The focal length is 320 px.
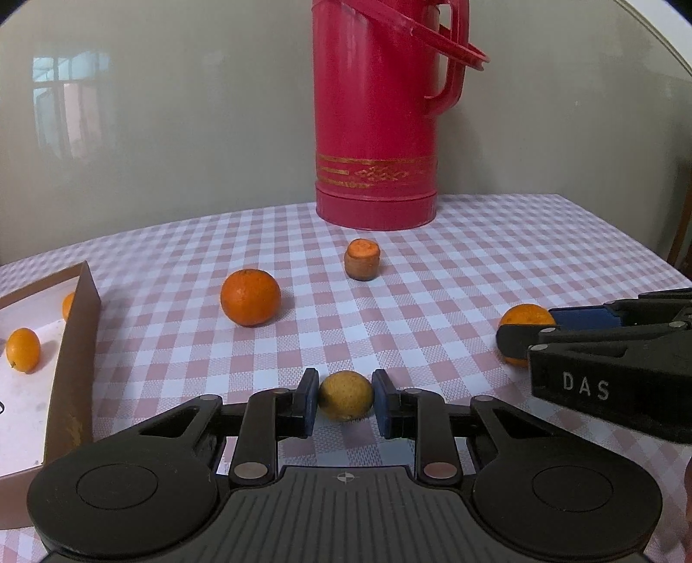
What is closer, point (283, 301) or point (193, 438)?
point (193, 438)

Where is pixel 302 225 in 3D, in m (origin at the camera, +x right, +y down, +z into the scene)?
(-0.051, -0.084, 0.365)

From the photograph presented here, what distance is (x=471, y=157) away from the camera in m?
0.465

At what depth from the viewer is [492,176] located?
1.606 ft

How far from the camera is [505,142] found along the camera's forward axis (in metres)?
0.456

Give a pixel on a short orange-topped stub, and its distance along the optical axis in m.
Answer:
(362, 259), 0.250 m

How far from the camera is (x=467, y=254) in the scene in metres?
0.302

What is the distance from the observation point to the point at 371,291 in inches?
9.93

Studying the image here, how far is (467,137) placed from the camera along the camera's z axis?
17.55 inches

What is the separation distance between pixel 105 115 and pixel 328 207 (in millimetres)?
375

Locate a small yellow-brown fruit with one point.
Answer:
(346, 396)

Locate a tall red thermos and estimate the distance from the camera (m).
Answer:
(376, 113), 0.285 m

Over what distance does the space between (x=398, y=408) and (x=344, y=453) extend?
0.057 m

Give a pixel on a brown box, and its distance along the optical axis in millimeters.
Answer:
(74, 347), 150 millimeters

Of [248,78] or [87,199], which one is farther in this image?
[87,199]

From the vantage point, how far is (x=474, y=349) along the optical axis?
0.195m

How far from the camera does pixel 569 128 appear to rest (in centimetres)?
45.1

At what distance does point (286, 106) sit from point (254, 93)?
0.050m

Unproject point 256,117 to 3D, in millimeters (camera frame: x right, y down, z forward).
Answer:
(-123, -249, 383)

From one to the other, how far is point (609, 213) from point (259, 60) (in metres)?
0.803

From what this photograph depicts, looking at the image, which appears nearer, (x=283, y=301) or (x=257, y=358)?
(x=257, y=358)
